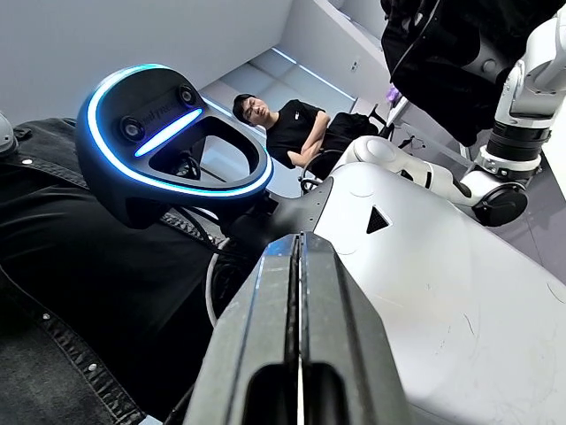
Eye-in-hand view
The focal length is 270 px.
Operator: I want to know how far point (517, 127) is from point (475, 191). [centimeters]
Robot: 9.5 centimeters
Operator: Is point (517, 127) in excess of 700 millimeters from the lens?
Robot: No
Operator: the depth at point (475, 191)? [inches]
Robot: 15.6 inches
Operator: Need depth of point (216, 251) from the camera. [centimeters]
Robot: 26.0 centimeters
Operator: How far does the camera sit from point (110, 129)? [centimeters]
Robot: 17.3 centimeters
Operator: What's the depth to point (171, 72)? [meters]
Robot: 0.201 meters
